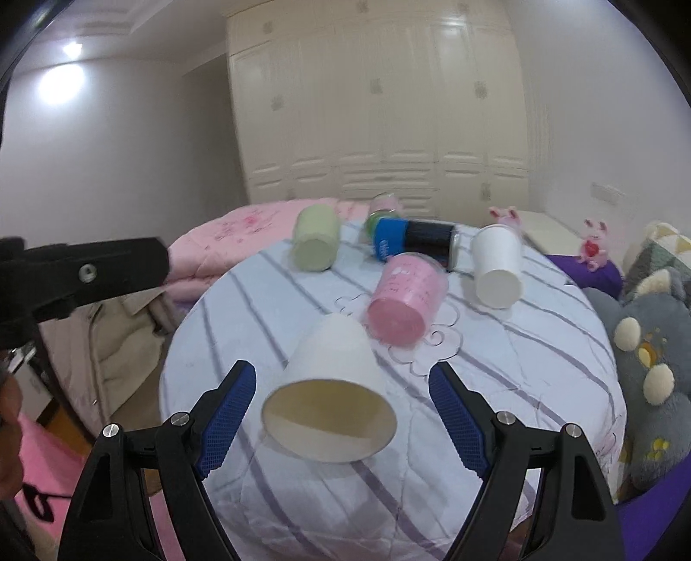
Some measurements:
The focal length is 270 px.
Question: Which has the lower depth value, the spot at pixel (x=166, y=209) or the spot at pixel (x=352, y=287)?
Answer: the spot at pixel (x=352, y=287)

Question: please estimate depth for the spot at pixel (x=529, y=148)
Answer: about 1.43 metres

Question: Find the depth of the spot at pixel (x=377, y=174).
Answer: about 1.87 metres

Question: Compute the depth of the spot at pixel (x=465, y=200) in camera coordinates.
Answer: about 1.80 metres

